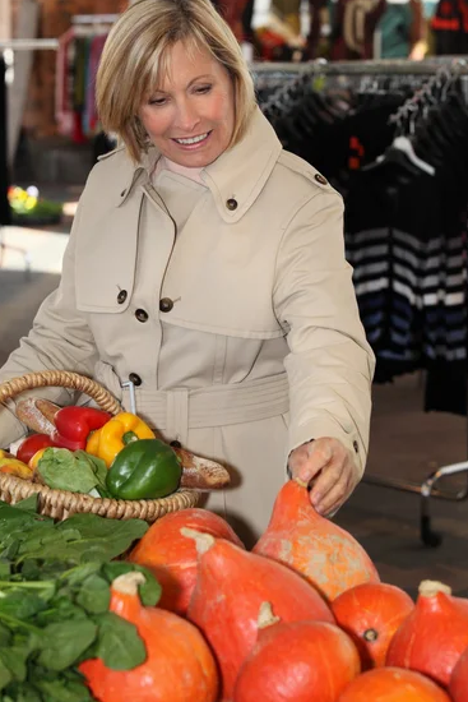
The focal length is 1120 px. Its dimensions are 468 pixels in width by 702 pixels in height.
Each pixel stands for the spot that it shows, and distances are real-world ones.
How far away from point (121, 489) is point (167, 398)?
1.69ft

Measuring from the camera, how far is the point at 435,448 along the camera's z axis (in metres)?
5.40

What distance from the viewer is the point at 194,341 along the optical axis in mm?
2111

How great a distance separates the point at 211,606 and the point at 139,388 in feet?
3.08

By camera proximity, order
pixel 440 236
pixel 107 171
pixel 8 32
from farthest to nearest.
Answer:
pixel 8 32, pixel 440 236, pixel 107 171

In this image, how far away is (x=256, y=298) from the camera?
2046mm

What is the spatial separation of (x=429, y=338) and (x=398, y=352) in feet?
0.38

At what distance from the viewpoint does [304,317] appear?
6.46 feet

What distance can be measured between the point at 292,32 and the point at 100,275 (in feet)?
20.9

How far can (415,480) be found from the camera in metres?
4.93

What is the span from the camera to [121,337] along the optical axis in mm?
2175

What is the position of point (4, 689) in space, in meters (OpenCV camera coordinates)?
(-0.24, 0.35, 1.16)

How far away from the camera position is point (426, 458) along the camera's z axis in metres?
5.25

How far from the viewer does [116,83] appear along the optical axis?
2002 mm

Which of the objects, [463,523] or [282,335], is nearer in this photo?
[282,335]

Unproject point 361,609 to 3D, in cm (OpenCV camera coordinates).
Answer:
(15, 31, 134)

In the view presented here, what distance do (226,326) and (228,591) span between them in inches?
33.7

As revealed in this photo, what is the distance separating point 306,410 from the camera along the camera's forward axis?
179cm

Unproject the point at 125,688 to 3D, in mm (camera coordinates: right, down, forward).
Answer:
(-117, 363, 1203)

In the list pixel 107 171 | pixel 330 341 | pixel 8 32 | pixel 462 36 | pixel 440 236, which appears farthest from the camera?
pixel 8 32

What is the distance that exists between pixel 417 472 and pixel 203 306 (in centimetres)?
315

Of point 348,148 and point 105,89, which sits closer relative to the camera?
point 105,89

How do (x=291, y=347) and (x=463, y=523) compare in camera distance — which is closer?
(x=291, y=347)
